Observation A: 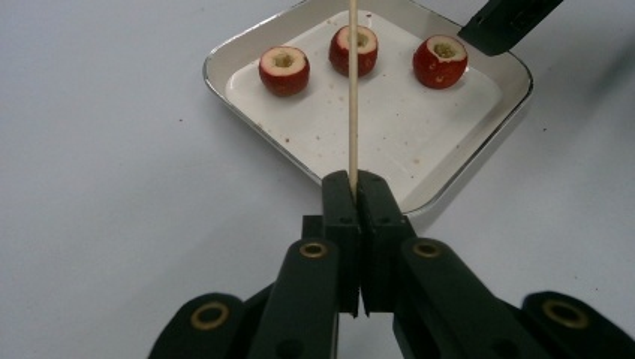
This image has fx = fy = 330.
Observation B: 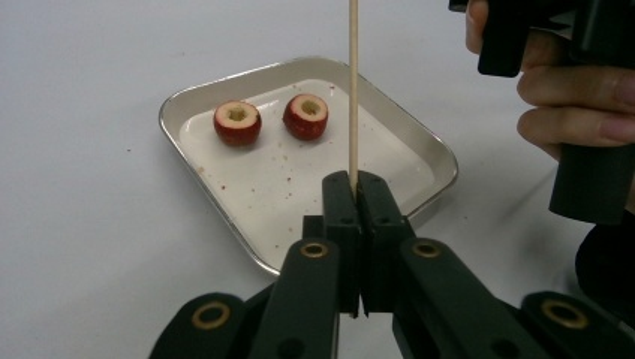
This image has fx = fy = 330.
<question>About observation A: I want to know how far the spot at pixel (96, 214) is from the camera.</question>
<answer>The camera is separated from the spot at pixel (96, 214) by 15.3 cm.</answer>
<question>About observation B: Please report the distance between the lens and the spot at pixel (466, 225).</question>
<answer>Relative to the camera, the spot at pixel (466, 225) sits at a depth of 20.4 cm.</answer>
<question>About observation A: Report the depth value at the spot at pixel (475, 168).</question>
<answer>By my estimate, the spot at pixel (475, 168) is 17.4 cm from the camera.</answer>
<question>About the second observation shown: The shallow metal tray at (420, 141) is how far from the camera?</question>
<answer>The picture puts the shallow metal tray at (420, 141) at a depth of 23.0 cm.</answer>
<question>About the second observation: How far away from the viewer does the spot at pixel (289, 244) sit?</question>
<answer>The spot at pixel (289, 244) lies at roughly 17.0 cm from the camera.</answer>
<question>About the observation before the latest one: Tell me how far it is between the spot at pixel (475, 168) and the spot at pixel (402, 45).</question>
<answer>A string stretched from the spot at pixel (475, 168) to the spot at pixel (402, 45) would measure 10.2 cm.</answer>
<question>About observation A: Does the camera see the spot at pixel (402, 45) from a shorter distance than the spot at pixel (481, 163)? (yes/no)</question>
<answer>no</answer>
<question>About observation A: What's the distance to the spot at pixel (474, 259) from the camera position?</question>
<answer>The spot at pixel (474, 259) lies at roughly 14.7 cm from the camera.</answer>
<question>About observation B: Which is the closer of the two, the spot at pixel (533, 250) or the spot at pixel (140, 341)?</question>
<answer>In the comparison between the spot at pixel (533, 250) and the spot at pixel (140, 341), the closer to the camera is the spot at pixel (140, 341).</answer>
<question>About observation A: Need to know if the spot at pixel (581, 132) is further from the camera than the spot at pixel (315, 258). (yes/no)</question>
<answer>yes</answer>
